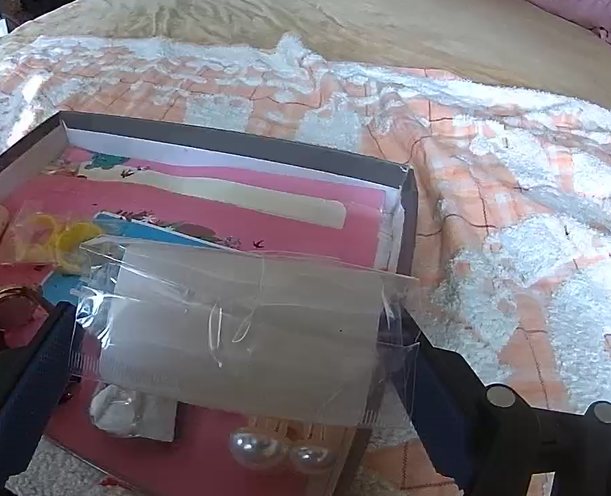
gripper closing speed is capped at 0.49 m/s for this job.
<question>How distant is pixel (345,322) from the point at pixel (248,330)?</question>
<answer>About 0.023 meters</answer>
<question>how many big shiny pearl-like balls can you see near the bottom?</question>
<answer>there are two of them.</answer>
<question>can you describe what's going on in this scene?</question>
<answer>a gripper is holding a clear plastic packet with something whitish inside, above a shallow box with a grey rim. the box has a pink lining or sheet and holds small odds and ends, including some yellow rings and pearl-like pieces. it all sits on a fluffy orange and white checked cloth.</answer>
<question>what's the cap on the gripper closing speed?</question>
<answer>it's capped at 0.49 m/s.</answer>
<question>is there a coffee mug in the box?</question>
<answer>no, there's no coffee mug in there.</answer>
